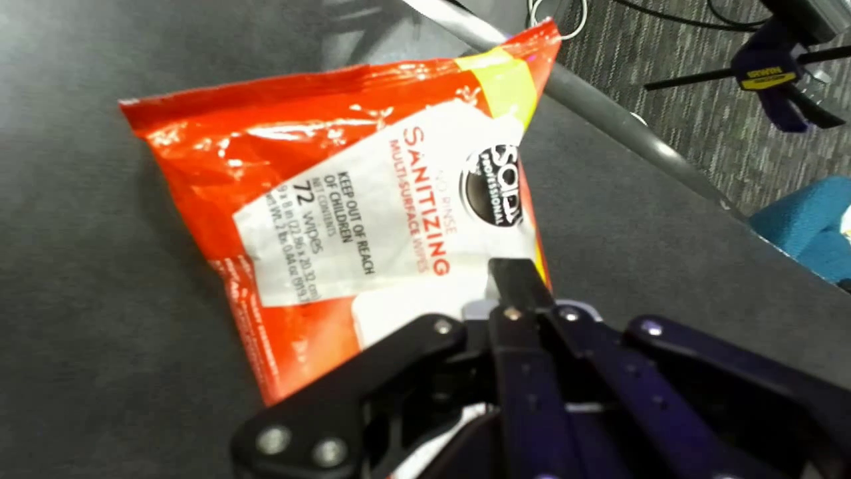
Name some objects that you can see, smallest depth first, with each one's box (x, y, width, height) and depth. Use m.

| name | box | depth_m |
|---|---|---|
| red sanitizing wipes package | [120, 22, 440, 382] | 0.173 |
| teal chair | [749, 176, 102, 107] | 1.015 |

